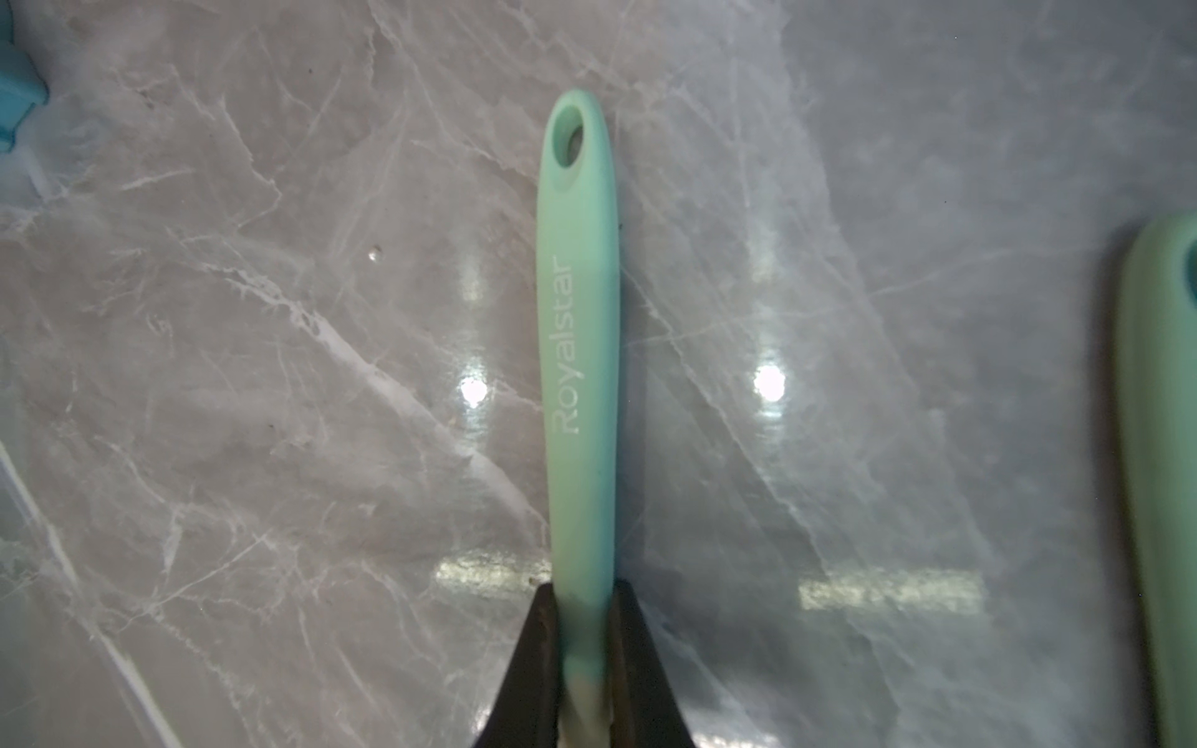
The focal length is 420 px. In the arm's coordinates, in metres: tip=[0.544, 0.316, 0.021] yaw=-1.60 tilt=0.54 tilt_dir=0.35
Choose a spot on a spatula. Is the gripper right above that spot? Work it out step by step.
Spatula: pixel (575, 323)
Going straight down, the gripper lands at: (588, 604)
Error right in the picture ≈ 0.000 m
Error up in the picture ≈ 0.058 m
Picture right, in the arm's axes = (cos(yaw), sin(yaw)) = (cos(-1.60), sin(-1.60)) = (-0.029, -1.000)
Picture up, in the arm's axes = (-sin(yaw), cos(yaw)) = (1.000, -0.029)
Move = error right × picture right + error up × picture up = 0.000 × (-0.029, -1.000) + 0.058 × (1.000, -0.029) = (0.058, -0.002) m
New position = tip + move = (0.544, 0.316) + (0.058, -0.002) = (0.602, 0.314) m
Length of the move = √(0.058² + (-0.002)²) = 0.058 m
Lined up (within 0.02 m)? 0.058 ≥ 0.02, so no
